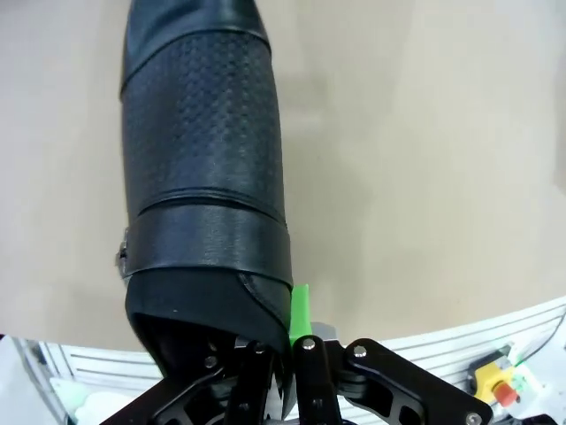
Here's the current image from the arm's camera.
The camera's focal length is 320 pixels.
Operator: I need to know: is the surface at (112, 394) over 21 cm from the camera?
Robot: yes
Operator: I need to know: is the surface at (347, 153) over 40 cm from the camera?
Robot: no
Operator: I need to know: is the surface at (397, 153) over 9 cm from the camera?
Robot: yes
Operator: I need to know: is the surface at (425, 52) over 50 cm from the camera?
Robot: no
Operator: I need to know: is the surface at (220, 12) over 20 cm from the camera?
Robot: no
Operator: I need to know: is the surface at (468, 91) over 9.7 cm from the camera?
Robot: yes
